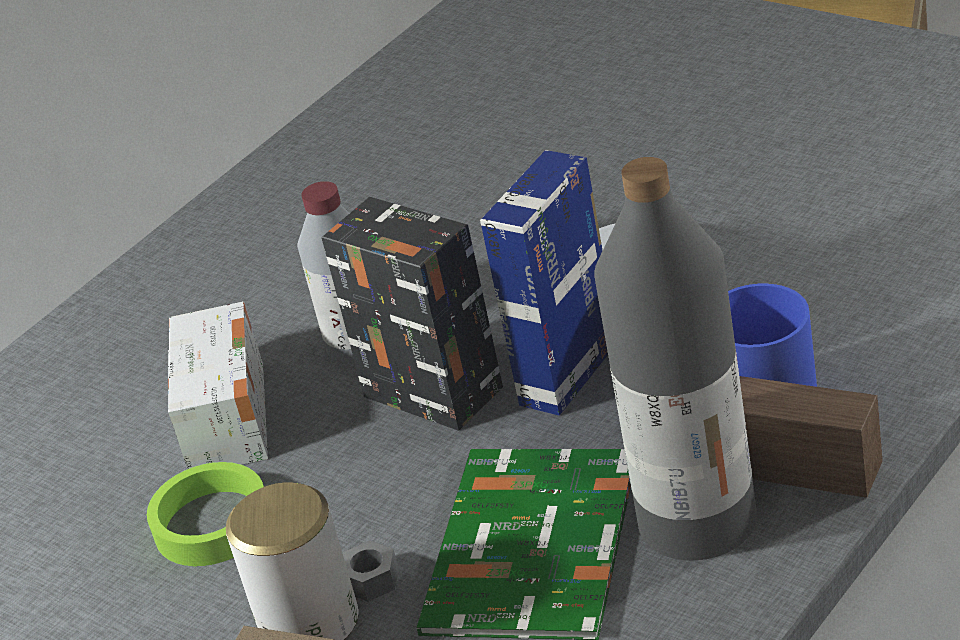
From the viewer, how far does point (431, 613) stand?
59.71 inches

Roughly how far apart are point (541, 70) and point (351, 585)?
2.491 ft

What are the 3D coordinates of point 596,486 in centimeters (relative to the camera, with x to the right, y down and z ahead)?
(8.8, 12.6, 159.5)

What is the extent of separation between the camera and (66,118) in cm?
376.4

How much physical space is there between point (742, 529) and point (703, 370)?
0.518ft

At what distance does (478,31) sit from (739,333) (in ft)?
2.208

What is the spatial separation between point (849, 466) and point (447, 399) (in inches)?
12.95

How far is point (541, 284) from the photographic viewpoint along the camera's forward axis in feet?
5.302

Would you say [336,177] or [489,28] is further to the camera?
[489,28]

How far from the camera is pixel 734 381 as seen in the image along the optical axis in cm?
145.9

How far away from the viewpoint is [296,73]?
3748mm

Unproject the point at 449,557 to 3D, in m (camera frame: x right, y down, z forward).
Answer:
(-0.023, 0.176, 1.560)

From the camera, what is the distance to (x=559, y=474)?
5.292 ft

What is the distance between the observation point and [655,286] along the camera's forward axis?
1387 millimetres

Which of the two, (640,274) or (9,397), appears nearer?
(640,274)

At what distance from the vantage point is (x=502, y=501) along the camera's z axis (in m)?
1.600

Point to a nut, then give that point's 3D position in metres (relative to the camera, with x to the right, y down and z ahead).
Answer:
(368, 561), at (-0.083, 0.180, 1.574)

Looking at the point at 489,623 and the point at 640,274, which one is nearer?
the point at 640,274

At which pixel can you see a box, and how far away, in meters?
(548,279), 1.624 meters
